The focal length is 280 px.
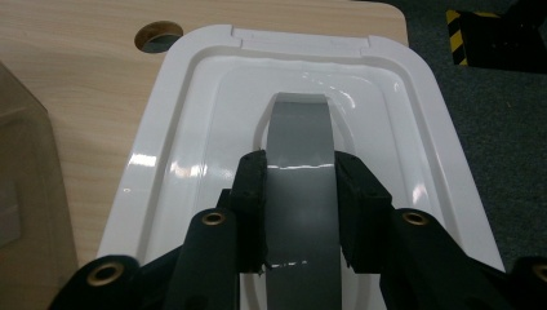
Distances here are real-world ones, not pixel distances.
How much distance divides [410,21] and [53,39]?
1.344 metres

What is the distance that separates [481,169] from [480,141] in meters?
0.109

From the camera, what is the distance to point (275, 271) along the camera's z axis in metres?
0.081

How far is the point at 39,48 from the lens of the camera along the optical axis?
0.281 metres

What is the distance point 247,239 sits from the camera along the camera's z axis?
7.3 centimetres

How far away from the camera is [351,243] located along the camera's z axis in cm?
7.7

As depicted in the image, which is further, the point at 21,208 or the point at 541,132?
the point at 541,132

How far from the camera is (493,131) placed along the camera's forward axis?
0.961 m

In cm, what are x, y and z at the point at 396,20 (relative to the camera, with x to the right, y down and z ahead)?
(13.0, -14.1, 29.2)

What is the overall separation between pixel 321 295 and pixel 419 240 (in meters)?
0.033

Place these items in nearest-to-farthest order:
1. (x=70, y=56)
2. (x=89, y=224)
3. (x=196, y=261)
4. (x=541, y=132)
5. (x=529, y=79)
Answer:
(x=196, y=261) < (x=89, y=224) < (x=70, y=56) < (x=541, y=132) < (x=529, y=79)

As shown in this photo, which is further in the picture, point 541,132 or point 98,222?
point 541,132

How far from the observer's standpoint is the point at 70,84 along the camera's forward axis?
0.841ft

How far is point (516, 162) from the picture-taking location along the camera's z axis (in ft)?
2.969

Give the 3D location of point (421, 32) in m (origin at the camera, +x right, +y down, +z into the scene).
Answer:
(0.635, -0.521, 1.193)

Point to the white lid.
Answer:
(194, 129)

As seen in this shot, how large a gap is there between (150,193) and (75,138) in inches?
5.70

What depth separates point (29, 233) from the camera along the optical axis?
192mm
